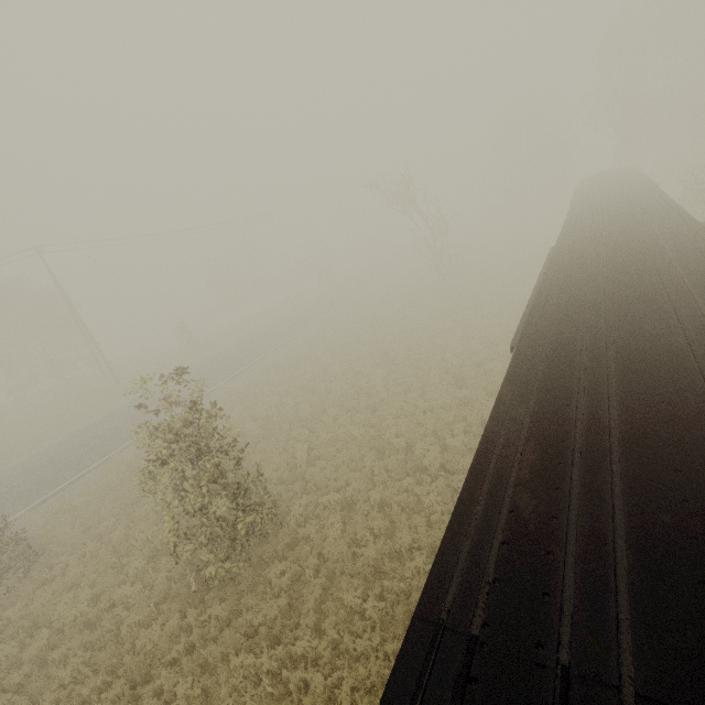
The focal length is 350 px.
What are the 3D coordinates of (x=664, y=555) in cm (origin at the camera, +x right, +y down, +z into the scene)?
(213, 139, 240)

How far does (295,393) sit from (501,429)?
15.6 metres

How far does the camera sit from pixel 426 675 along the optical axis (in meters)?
2.31

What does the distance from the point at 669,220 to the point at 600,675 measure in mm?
12668

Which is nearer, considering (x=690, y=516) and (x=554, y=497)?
(x=690, y=516)

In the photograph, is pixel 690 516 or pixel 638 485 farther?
pixel 638 485

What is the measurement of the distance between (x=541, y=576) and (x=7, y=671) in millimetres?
13823

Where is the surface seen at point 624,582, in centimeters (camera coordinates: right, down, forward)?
(178, 151, 232)

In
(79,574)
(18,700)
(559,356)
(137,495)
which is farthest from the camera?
(137,495)

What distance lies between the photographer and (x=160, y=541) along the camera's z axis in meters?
11.8

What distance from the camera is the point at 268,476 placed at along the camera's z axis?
13195mm

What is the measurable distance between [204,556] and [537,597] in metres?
9.13

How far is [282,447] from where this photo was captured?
1479 cm

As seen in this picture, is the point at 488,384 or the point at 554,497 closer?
the point at 554,497

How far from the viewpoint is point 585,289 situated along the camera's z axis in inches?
283

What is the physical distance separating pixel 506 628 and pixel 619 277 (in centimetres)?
725

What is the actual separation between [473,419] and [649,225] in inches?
308

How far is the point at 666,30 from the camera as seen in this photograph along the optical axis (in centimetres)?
3019

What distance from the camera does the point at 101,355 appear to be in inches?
1182

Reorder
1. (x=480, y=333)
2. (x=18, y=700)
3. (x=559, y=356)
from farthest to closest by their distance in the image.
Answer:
(x=480, y=333), (x=18, y=700), (x=559, y=356)

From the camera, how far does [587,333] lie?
5520 millimetres
